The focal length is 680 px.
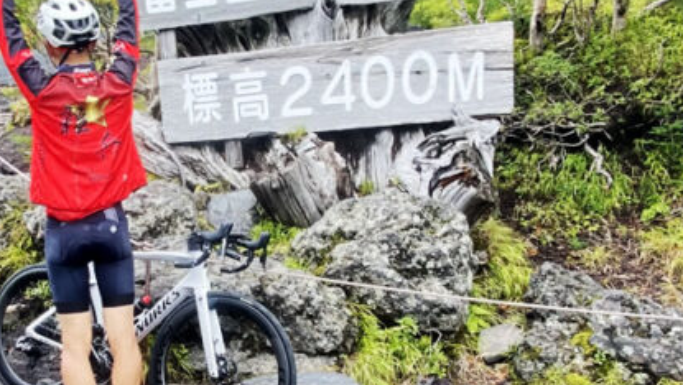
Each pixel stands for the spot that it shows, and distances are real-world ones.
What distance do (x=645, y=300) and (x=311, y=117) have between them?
120 inches

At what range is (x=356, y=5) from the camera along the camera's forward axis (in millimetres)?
6299

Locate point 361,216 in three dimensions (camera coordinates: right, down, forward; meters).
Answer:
(0.11, 0.17, 5.37)

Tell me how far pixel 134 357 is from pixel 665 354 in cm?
321

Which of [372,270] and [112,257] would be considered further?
[372,270]

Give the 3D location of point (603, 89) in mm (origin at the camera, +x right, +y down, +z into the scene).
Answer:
(2708, -1135, 7670)

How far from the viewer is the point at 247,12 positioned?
6167 millimetres

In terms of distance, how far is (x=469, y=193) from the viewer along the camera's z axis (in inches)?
244

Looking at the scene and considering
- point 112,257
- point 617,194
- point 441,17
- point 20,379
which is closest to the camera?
point 112,257

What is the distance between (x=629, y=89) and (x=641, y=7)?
2.85 metres

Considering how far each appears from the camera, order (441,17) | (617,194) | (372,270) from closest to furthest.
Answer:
(372,270)
(617,194)
(441,17)

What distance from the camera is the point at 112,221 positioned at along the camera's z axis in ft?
11.4

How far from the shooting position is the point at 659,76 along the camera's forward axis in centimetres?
787

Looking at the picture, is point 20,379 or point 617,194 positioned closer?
point 20,379

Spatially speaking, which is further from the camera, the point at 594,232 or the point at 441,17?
the point at 441,17

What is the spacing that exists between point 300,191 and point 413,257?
133 centimetres

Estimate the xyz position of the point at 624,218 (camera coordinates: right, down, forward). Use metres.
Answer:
(2.68, 0.21, 7.17)

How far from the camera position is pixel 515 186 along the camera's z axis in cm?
760

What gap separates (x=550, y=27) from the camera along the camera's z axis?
9.35 metres

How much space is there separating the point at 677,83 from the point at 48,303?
6670 millimetres

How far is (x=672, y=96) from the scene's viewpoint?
755 centimetres

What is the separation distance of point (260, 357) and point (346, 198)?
2.10m

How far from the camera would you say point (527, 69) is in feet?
27.1
